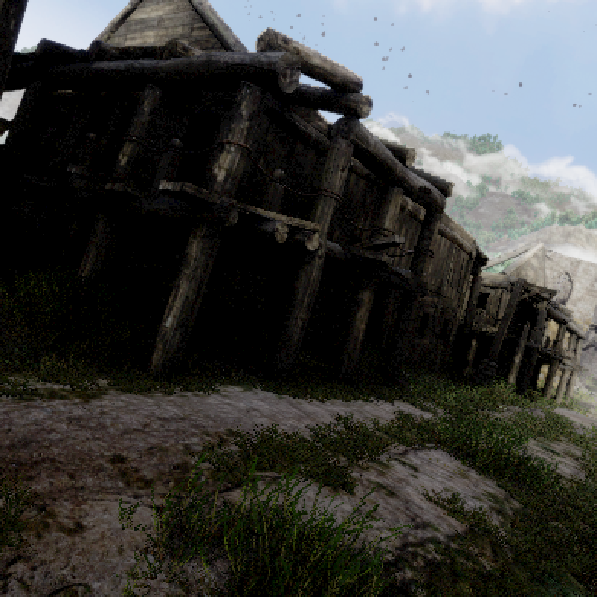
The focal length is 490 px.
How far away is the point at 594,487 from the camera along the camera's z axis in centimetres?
793

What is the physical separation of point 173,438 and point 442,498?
2.92 m

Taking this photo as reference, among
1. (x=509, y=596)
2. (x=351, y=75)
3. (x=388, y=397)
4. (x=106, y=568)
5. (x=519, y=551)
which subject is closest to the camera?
(x=106, y=568)

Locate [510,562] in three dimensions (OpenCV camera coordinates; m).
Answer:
(1.91, 2.38, 4.48)

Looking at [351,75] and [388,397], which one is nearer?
[351,75]

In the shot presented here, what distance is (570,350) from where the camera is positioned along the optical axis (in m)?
32.3

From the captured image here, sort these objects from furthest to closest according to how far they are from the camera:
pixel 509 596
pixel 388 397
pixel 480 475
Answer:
pixel 388 397 → pixel 480 475 → pixel 509 596

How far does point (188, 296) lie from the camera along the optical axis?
6.70 meters

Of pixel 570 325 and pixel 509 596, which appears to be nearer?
pixel 509 596

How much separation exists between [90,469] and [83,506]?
45 centimetres

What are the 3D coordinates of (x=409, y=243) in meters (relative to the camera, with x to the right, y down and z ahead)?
(3.73, -1.87, 16.55)

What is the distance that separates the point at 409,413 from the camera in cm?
838

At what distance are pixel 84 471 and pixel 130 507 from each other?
0.69 metres

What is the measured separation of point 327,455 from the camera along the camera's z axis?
521 cm

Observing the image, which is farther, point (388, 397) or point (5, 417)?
point (388, 397)

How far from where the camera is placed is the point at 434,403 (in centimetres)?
1097

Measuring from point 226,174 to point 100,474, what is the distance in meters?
4.45

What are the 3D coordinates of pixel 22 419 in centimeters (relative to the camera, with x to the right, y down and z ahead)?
(-225, 98, 392)

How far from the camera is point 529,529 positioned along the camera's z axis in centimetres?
515

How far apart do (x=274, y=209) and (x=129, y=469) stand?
4.85 metres

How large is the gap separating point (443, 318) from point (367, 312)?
35.6ft

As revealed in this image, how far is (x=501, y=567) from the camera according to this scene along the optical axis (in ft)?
13.6

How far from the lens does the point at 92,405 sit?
448 centimetres
